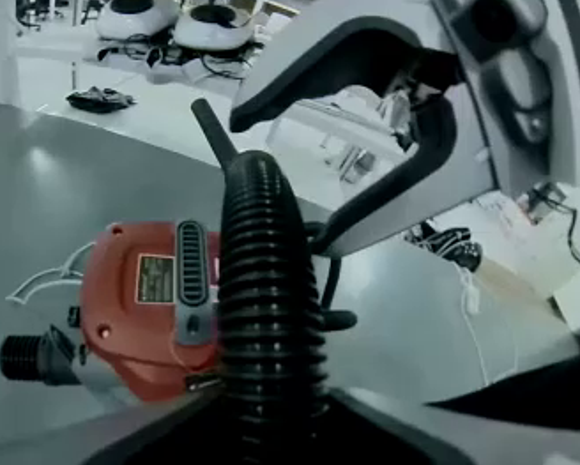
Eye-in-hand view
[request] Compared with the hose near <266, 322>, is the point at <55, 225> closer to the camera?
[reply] no
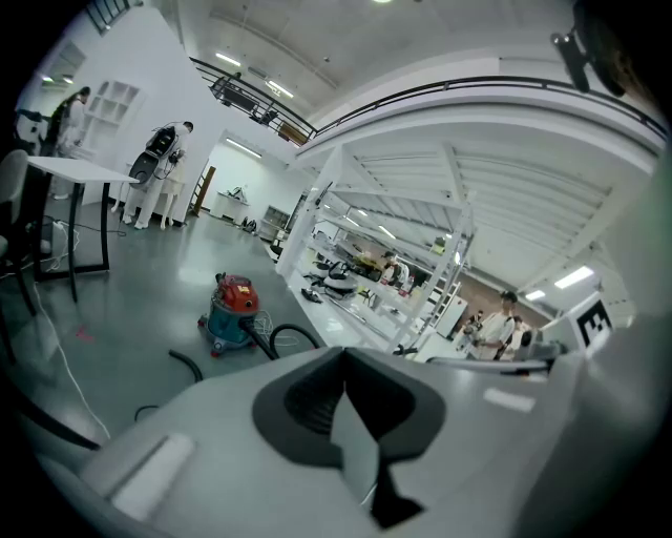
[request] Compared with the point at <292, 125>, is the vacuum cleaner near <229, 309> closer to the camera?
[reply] yes
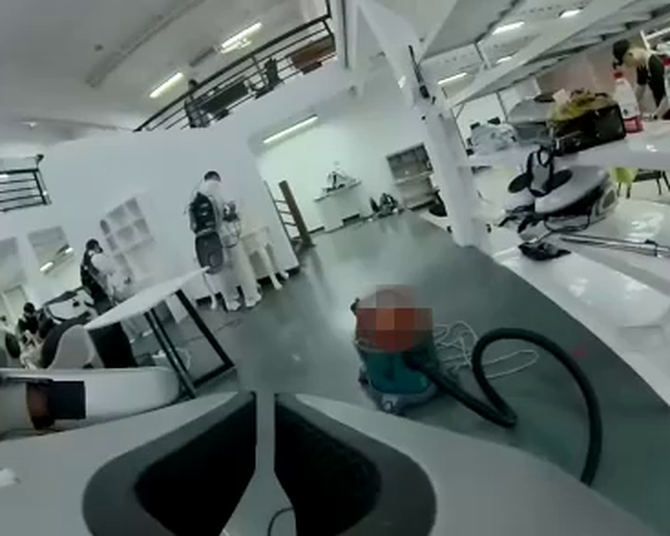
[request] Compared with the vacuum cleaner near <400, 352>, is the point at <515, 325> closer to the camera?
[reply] no
